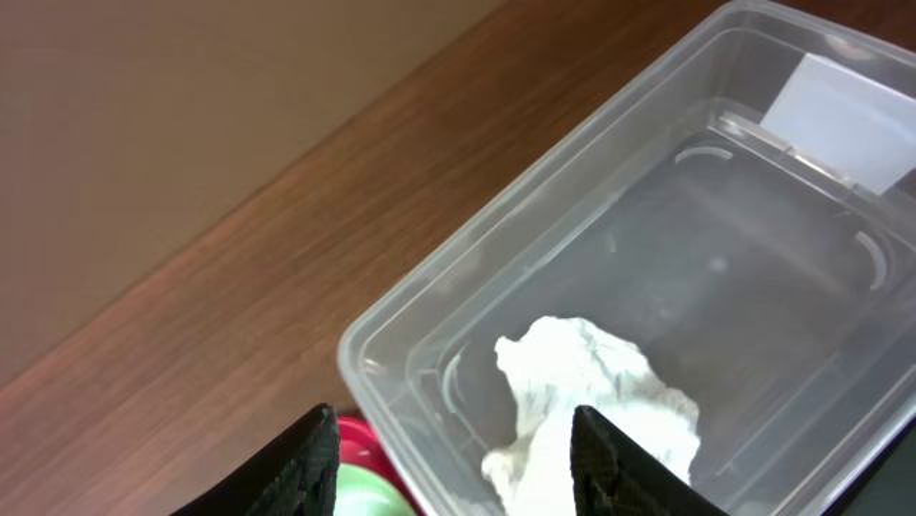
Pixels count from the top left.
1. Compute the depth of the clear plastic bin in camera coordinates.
roughly 0.294 metres
